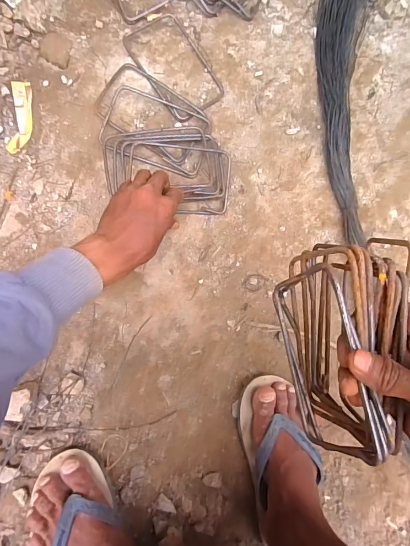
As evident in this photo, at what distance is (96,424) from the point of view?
508mm

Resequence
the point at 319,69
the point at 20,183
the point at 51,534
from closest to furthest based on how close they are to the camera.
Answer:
1. the point at 51,534
2. the point at 20,183
3. the point at 319,69

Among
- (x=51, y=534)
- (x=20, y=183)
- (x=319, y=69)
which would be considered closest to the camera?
(x=51, y=534)

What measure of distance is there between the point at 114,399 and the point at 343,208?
0.44 metres

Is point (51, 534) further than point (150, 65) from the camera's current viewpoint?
No

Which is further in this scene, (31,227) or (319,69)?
(319,69)

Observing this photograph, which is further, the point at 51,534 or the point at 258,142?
the point at 258,142

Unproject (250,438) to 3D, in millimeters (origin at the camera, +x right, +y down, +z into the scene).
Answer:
(64, 232, 507)

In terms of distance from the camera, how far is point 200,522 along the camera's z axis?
1.696 feet

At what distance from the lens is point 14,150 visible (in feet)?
1.72

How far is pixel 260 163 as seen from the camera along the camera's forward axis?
56.6 centimetres

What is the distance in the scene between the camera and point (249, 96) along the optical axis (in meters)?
0.57

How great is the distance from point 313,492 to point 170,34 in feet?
2.25

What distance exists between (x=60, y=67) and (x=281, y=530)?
2.323 ft

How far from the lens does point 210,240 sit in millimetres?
546

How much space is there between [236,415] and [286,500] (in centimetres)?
11.9

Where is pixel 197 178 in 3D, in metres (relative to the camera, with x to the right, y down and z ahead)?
(-0.012, -0.143, 0.543)

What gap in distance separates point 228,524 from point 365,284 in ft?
1.46

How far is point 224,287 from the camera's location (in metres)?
0.54

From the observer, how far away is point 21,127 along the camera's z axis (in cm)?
52.9

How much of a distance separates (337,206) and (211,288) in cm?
23.5

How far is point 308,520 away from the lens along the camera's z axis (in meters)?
0.41

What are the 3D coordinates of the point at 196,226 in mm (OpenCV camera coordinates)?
(-13, -70, 541)
